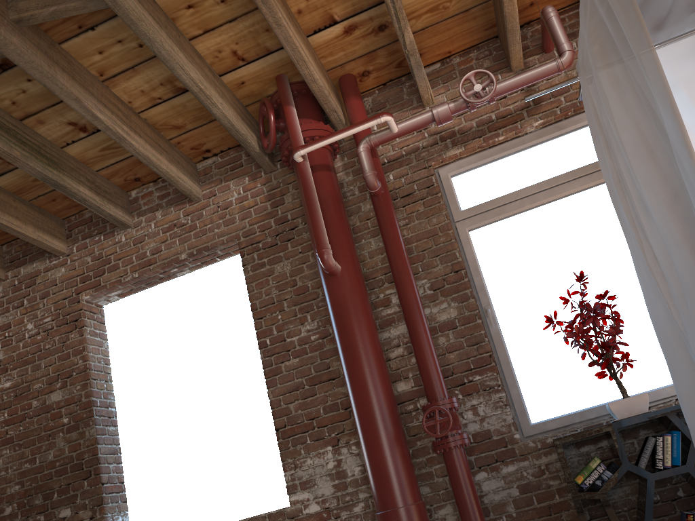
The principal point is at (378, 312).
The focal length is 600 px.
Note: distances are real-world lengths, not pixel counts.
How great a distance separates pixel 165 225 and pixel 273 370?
1413 mm

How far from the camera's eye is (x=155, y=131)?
391 cm

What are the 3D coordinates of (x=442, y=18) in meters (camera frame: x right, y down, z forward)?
(0.39, -1.78, 3.63)

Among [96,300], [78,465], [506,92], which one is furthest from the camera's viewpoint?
[96,300]

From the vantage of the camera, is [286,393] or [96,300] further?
[96,300]

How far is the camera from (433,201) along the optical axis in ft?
12.4

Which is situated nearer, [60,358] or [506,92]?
[506,92]

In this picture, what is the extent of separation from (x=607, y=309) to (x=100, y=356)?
349 cm

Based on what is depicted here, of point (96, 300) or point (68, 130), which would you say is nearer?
point (68, 130)

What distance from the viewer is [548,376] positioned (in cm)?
342

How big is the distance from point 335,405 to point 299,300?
73 centimetres

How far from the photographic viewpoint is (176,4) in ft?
10.2

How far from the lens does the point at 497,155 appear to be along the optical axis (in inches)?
149

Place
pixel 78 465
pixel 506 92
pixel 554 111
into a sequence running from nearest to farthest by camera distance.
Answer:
pixel 506 92 → pixel 554 111 → pixel 78 465

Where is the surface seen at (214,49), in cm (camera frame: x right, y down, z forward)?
(-94, -151, 345)

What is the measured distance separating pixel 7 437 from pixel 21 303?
1.00m

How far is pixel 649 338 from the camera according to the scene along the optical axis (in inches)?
131

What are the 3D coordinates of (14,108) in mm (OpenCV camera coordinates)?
(-2125, -1189, 3498)

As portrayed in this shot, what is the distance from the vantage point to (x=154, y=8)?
119 inches

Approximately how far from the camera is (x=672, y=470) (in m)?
2.79

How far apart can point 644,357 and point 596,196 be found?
3.27 ft

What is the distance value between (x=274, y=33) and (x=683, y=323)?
8.04 ft

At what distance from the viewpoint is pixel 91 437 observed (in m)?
4.09
